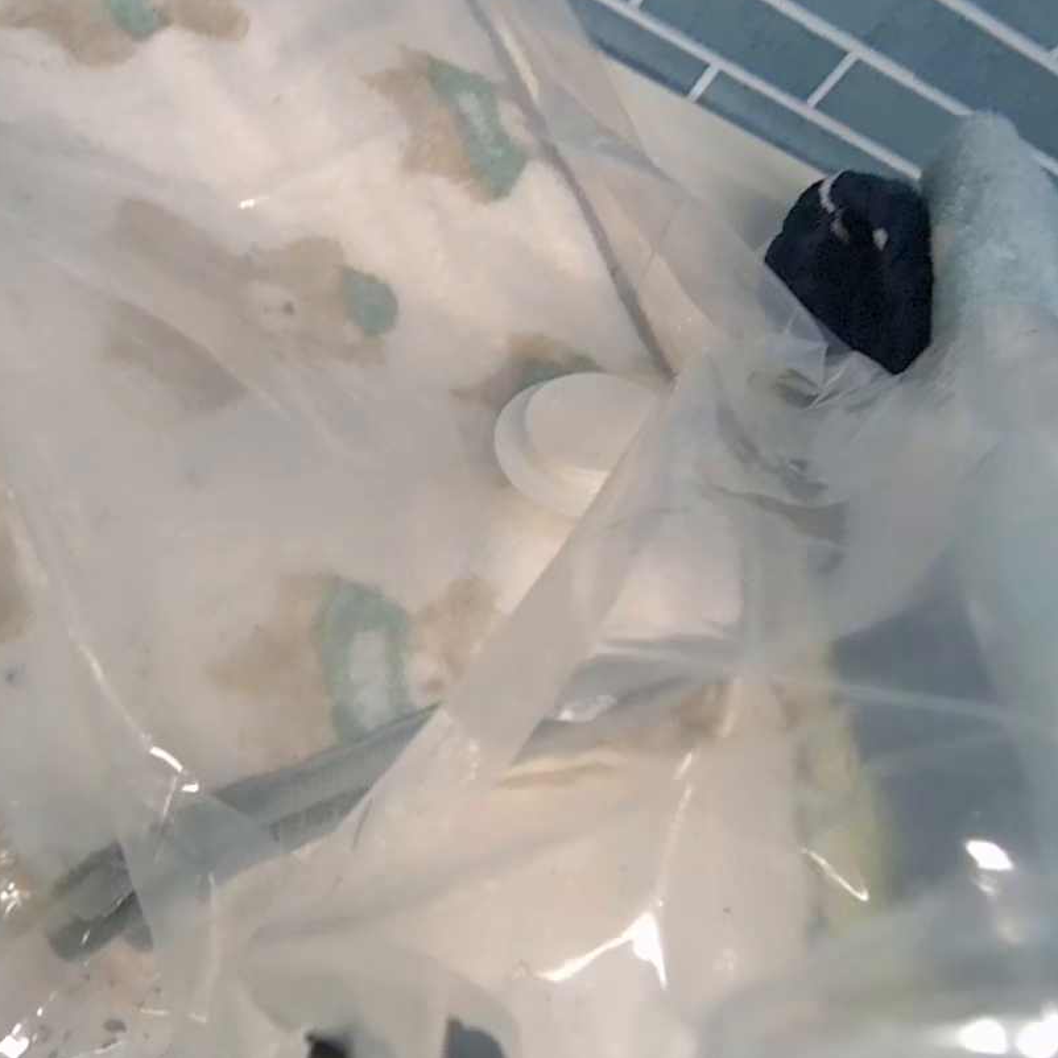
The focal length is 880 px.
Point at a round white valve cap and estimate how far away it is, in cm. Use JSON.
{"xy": [573, 421], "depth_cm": 26.8}
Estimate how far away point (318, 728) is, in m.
0.220
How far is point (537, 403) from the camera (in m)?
0.267
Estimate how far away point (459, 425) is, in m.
0.262
